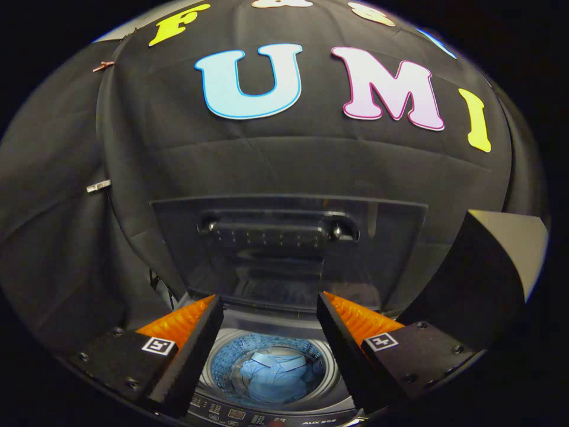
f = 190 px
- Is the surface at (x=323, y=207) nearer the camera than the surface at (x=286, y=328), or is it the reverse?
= surface at (x=323, y=207)
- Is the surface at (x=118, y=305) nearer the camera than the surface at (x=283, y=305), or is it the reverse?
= surface at (x=283, y=305)
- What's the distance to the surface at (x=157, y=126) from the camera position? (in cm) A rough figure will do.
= 48
